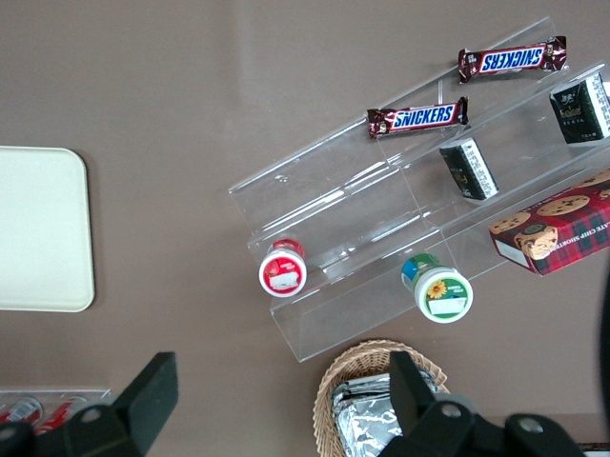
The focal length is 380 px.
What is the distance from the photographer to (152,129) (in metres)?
0.55

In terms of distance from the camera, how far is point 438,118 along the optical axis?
50.3 cm

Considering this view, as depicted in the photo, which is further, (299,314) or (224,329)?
(224,329)

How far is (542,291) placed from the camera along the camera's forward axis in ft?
1.94

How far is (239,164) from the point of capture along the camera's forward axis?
0.56 m

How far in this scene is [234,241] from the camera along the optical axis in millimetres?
580

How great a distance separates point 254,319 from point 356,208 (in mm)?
238

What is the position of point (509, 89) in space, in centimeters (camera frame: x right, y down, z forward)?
(28.0, -19.2, 53.8)

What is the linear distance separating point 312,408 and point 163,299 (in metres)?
0.30

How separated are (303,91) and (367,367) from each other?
0.44 meters

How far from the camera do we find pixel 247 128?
0.55 metres

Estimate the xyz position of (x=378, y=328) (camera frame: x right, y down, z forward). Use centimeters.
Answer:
(10.9, 16.5, 60.4)

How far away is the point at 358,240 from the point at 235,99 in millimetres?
275

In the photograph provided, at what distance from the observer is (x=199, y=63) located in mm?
536

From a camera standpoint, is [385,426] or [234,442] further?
[234,442]

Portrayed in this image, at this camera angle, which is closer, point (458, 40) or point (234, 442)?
point (458, 40)

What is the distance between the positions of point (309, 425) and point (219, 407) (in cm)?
15.1

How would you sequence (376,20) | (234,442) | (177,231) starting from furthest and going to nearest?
(234,442) > (177,231) > (376,20)

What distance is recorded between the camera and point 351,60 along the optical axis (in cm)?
53.7

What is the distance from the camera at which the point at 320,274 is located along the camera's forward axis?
57.2 centimetres

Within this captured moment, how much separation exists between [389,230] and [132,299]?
1.359ft

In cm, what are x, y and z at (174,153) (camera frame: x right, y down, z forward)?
(-19.9, -10.6, 55.6)

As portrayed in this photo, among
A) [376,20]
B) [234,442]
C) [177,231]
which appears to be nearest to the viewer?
[376,20]
